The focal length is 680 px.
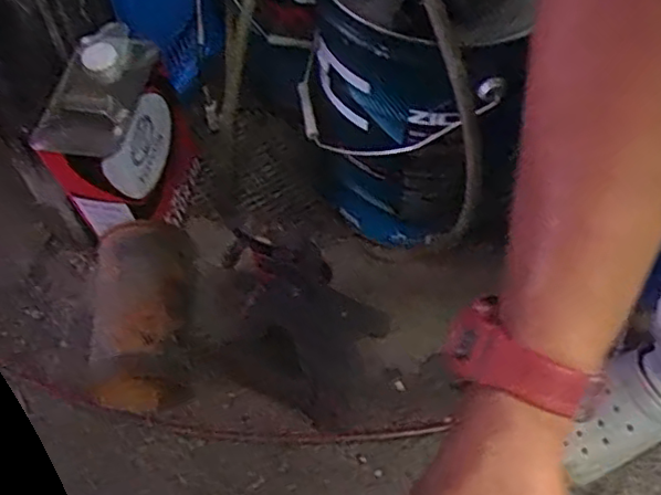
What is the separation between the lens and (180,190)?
38.67 inches

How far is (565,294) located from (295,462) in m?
0.59

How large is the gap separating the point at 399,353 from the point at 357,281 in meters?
0.15

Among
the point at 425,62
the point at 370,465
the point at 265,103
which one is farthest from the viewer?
the point at 265,103

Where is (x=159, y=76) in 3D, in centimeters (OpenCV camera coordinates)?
(-21.4, -21.4, 85.7)

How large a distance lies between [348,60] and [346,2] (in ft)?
0.19

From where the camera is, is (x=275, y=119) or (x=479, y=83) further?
(x=275, y=119)

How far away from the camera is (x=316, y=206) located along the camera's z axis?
0.99 metres

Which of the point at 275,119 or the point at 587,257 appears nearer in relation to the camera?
the point at 587,257

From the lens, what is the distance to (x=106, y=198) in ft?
2.75

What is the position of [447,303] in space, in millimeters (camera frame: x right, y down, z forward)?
(158, 76, 924)

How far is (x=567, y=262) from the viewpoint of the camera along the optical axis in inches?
11.73

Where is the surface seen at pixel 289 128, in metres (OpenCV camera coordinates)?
(-0.064, -0.184, 1.055)

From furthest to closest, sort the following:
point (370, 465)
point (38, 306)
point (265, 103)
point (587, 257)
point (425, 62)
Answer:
1. point (265, 103)
2. point (38, 306)
3. point (370, 465)
4. point (425, 62)
5. point (587, 257)

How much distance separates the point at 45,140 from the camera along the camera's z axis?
76.7 centimetres

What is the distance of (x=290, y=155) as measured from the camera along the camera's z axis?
1039 mm

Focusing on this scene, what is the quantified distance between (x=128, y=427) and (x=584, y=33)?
713 mm

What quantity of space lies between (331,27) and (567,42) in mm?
486

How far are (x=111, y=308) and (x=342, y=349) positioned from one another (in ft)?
0.95

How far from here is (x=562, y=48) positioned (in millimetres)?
288

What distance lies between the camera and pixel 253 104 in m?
1.03

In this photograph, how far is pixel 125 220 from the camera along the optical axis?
0.86 meters

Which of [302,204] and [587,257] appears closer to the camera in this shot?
[587,257]
